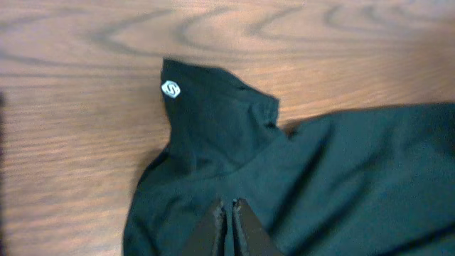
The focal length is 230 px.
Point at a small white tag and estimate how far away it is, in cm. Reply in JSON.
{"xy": [169, 87], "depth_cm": 26.7}
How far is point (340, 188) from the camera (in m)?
0.291
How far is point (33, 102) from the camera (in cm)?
23.1
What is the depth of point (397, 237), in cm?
29.1
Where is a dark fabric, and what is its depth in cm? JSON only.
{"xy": [345, 184], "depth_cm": 29.4}
